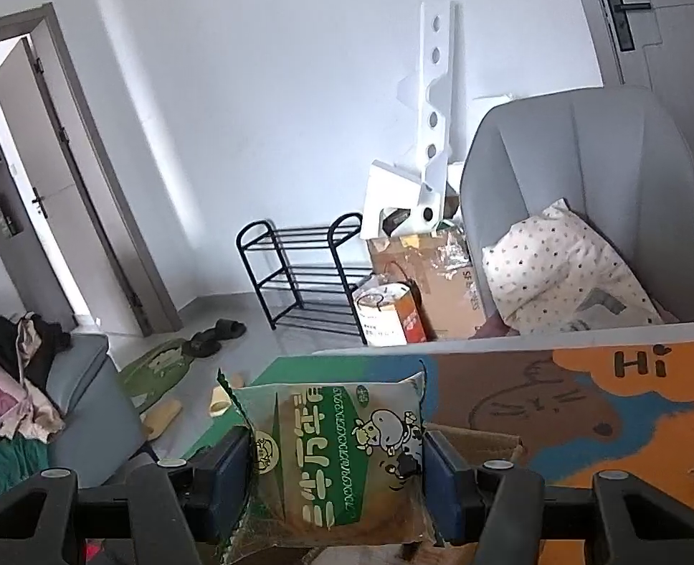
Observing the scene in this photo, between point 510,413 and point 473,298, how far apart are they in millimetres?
1434

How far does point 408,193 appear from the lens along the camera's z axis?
194.2 centimetres

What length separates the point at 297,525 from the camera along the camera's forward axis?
0.118 m

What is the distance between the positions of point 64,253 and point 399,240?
2411 mm

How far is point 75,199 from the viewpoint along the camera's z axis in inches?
111.37

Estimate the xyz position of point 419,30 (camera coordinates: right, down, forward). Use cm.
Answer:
(26.8, -92.6, 180.8)

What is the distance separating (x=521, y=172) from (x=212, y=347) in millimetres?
1922

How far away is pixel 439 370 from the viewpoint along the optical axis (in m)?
0.541

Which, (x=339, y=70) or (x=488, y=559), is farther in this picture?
(x=339, y=70)

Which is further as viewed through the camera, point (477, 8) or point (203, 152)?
point (203, 152)

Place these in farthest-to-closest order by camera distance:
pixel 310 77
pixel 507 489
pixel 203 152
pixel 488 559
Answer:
pixel 203 152 > pixel 310 77 > pixel 507 489 > pixel 488 559

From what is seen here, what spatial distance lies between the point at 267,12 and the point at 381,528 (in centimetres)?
229.6

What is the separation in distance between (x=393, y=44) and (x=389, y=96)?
210mm

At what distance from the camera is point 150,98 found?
2572 mm

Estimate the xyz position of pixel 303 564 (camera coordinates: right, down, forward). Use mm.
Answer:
(-28, 186, 319)

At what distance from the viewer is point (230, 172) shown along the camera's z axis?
2.554 meters

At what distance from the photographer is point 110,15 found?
2420 millimetres

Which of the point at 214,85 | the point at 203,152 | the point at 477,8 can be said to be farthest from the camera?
the point at 203,152

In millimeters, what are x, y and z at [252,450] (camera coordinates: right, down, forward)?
(-23, 41, 126)

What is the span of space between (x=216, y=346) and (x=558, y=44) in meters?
2.011

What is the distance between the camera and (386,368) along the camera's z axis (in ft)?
1.893

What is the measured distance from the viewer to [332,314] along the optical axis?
248.3 cm

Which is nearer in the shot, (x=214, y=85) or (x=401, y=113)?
(x=401, y=113)
